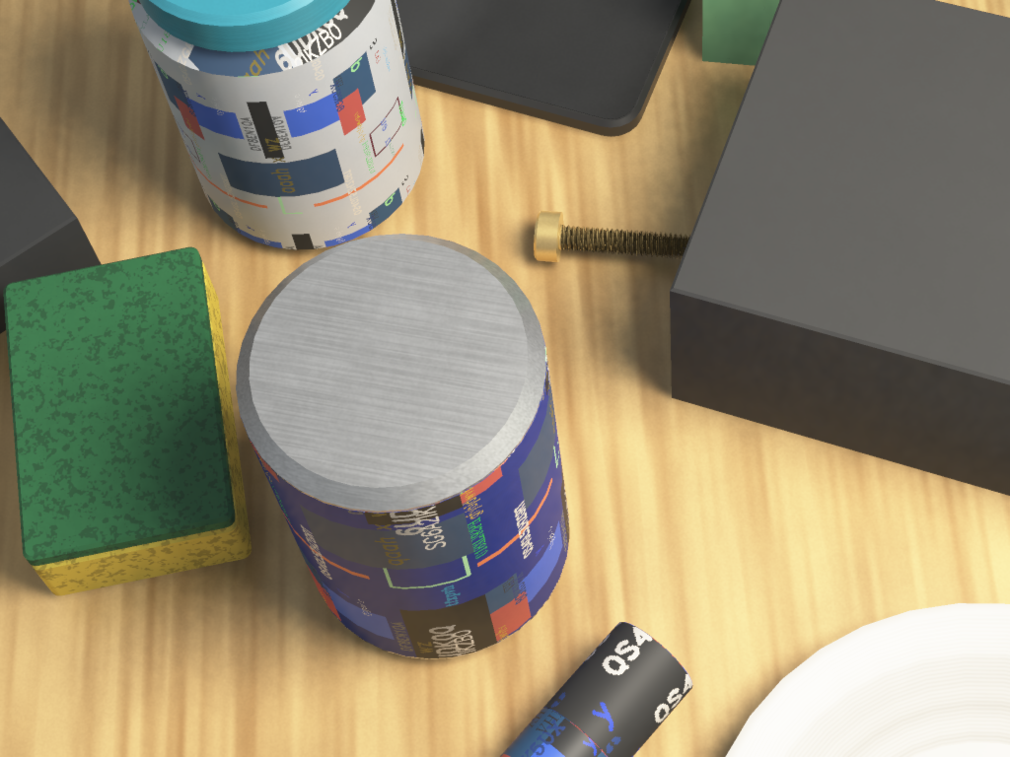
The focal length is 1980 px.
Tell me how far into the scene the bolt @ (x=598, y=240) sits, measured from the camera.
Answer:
59.2 cm
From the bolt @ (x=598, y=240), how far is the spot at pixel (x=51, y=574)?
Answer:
18.6 cm
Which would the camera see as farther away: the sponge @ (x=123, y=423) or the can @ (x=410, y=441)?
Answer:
The sponge
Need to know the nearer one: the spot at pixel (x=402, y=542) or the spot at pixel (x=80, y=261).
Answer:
The spot at pixel (x=402, y=542)
